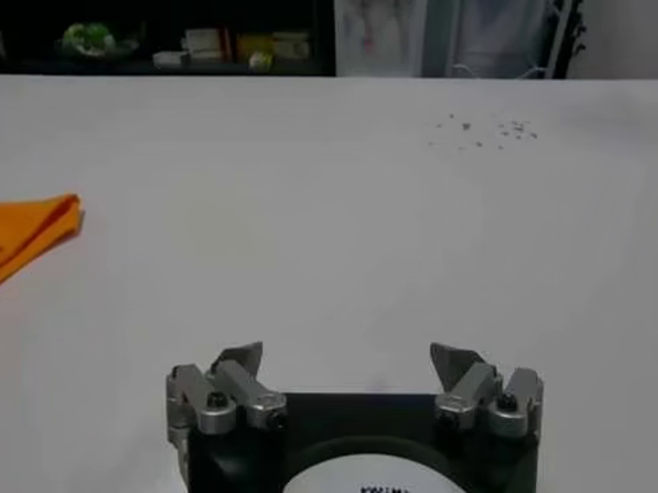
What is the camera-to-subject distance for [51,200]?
0.379m

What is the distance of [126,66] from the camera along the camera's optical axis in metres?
1.785

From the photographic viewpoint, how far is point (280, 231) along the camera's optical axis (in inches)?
13.79

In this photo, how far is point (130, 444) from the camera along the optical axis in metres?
0.220

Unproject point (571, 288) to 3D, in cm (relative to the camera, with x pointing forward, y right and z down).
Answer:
(28.9, 15.9, 2.8)

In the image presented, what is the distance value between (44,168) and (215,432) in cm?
42.6

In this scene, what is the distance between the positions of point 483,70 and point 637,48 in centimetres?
54.4

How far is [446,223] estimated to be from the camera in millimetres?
350

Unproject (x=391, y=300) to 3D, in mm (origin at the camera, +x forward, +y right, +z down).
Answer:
(288, 41, 35)

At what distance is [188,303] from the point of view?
294 mm

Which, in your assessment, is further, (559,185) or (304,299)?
(559,185)

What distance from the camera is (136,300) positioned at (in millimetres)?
299

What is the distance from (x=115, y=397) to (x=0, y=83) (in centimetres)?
66.7

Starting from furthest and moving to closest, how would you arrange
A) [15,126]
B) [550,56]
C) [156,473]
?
[550,56], [15,126], [156,473]

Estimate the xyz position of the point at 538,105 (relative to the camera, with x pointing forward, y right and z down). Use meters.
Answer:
(0.518, 0.244, -0.165)

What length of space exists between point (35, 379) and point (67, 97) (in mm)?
497

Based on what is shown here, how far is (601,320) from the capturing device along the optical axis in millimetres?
268

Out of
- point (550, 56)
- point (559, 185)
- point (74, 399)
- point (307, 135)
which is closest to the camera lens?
point (74, 399)

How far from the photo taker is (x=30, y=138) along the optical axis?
51.1cm

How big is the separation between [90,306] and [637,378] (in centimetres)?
33.3

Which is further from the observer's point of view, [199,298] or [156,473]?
[199,298]

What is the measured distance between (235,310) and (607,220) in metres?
0.289

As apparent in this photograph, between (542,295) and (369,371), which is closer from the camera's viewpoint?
(369,371)
